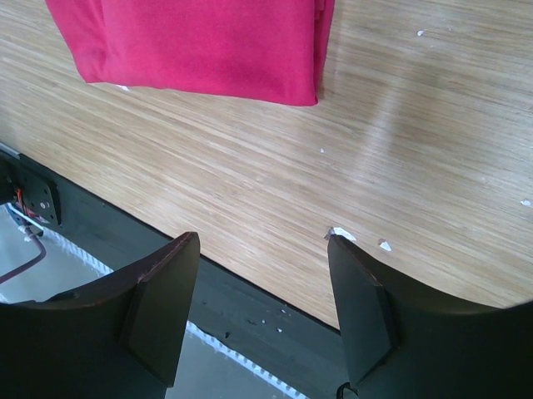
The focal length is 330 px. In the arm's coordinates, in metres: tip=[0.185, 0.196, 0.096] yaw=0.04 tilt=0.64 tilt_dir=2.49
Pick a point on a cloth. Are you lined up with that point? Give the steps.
Cloth: at (248, 49)
Spot straight below the gripper: (327, 175)
Offset right in the picture ≈ -0.050 m
Offset up in the picture ≈ 0.075 m
Picture right, in the arm's axes = (cos(yaw), sin(yaw)) = (cos(0.04), sin(0.04)) = (0.999, 0.040)
Picture up, in the arm's axes = (-sin(yaw), cos(yaw)) = (-0.040, 0.999)
Move = offset right · picture right + offset up · picture up = -0.050 · (0.999, 0.040) + 0.075 · (-0.040, 0.999) = (-0.053, 0.073) m
Goal = tip + move = (0.185, 0.196) + (-0.053, 0.073) = (0.132, 0.269) m
Distance to move = √((-0.053)² + 0.073²) = 0.090 m
Lined up (within 0.02 m)? 0.090 ≥ 0.02, so no
